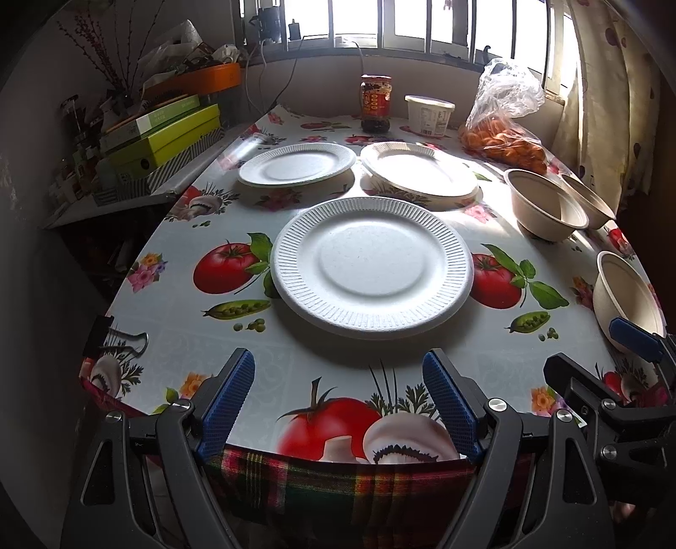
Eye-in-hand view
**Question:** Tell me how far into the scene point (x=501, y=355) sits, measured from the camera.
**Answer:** I'd say 15.8 cm.

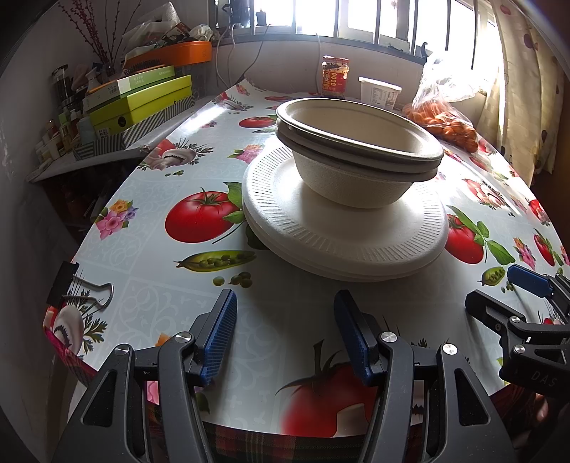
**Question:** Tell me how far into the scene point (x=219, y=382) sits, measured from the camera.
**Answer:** I'd say 9.3 cm.

